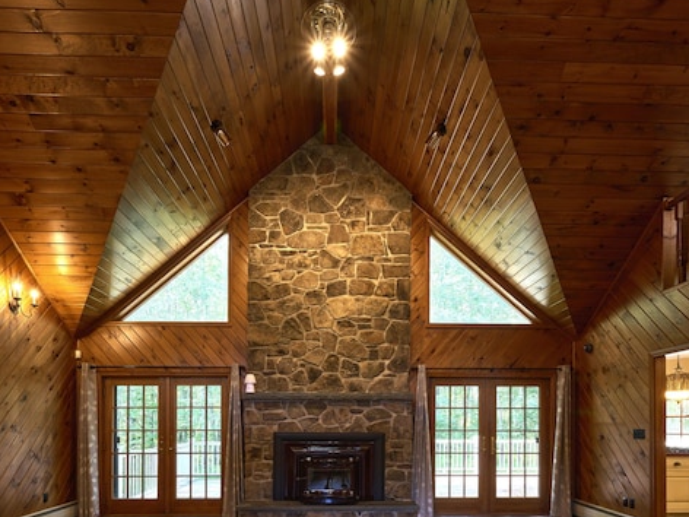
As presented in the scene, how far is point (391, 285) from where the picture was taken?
819 cm

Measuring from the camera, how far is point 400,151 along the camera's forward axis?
24.5 ft

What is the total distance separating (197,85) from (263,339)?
3.66 m

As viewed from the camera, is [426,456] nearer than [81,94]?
No

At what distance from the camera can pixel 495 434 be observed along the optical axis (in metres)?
8.30

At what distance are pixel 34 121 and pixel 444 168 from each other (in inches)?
155

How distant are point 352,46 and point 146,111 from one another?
2.17 m

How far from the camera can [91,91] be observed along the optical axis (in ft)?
14.9

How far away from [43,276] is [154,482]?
295 centimetres

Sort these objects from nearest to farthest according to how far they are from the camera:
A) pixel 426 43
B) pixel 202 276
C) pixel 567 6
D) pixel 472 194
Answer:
pixel 567 6 → pixel 426 43 → pixel 472 194 → pixel 202 276

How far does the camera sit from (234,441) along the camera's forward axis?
25.4 ft

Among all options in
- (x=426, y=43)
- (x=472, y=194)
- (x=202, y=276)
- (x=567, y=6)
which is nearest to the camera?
(x=567, y=6)

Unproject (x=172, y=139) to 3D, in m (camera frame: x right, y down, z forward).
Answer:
(-1.43, -0.99, 5.56)

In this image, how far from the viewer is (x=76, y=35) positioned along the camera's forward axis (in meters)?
4.16

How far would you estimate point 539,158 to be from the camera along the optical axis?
5.57m

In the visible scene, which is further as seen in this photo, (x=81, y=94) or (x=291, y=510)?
(x=291, y=510)

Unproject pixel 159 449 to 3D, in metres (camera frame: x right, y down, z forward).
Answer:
(-2.25, 2.32, 8.10)

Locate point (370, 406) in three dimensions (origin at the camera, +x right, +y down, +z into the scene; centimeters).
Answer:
(30, 175, 791)

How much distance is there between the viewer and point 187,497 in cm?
803

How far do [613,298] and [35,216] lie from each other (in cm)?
581

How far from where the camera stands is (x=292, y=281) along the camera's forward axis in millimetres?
8124

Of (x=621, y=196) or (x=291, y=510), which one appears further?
(x=291, y=510)

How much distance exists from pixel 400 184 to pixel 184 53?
4.21 meters
